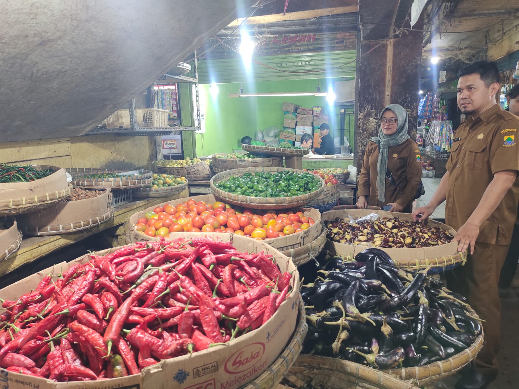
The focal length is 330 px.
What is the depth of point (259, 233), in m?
2.721
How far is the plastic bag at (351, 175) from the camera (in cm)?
635.9
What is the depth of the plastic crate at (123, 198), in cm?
472.7
